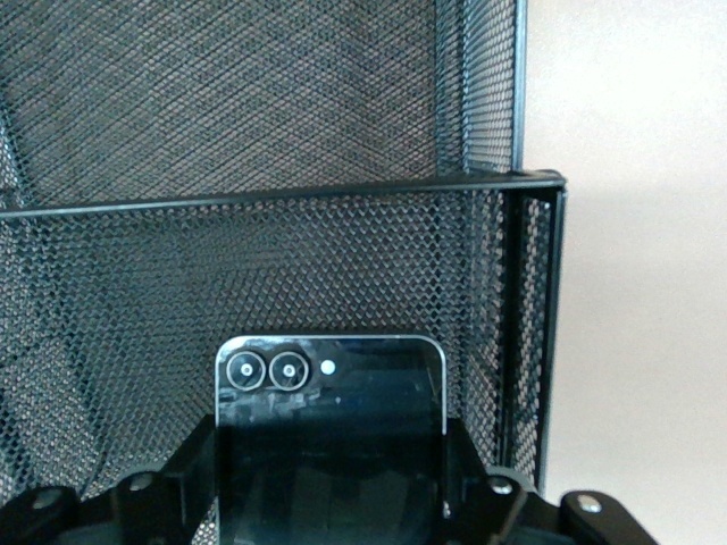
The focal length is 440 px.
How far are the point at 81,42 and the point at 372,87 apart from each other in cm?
15.7

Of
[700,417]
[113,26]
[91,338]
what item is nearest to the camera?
[113,26]

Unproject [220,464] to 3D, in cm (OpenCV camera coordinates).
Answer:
(-4.7, 6.2, 14.1)

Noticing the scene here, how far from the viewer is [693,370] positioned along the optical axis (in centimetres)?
31.3

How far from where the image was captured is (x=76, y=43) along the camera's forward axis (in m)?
0.231

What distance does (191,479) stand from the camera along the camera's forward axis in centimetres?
12.0

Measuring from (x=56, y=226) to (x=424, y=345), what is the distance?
238 mm

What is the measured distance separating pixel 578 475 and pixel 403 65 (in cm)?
32.0

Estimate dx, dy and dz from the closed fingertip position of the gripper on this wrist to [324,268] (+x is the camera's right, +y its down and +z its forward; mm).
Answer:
(-15, -63, 110)

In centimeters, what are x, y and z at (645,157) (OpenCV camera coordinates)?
(17.1, -7.2, 26.6)

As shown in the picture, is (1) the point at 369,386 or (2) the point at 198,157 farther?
(2) the point at 198,157

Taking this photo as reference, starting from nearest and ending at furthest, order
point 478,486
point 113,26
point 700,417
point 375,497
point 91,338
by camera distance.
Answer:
point 478,486, point 375,497, point 113,26, point 91,338, point 700,417

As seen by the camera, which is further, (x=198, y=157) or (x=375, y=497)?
(x=198, y=157)

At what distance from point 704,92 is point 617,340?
6.36 inches

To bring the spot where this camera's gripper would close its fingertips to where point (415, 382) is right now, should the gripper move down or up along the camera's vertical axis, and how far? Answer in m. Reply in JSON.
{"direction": "up", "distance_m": 0.025}

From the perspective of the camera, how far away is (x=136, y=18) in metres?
0.230

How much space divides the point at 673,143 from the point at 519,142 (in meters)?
0.191

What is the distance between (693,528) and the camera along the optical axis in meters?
0.358

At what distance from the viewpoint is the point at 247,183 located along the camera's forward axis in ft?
0.848

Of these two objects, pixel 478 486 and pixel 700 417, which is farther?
pixel 700 417

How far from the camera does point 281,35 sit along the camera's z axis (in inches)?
9.29

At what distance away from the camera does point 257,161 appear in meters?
0.255

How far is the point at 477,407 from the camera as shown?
196mm

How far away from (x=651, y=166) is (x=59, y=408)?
0.391 m

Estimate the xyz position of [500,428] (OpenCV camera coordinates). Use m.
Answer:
(0.051, 0.059, 0.167)

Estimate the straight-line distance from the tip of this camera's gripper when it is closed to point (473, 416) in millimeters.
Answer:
71

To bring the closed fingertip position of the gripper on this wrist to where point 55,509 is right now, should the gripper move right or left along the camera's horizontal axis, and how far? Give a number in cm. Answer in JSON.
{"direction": "left", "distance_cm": 6.0}
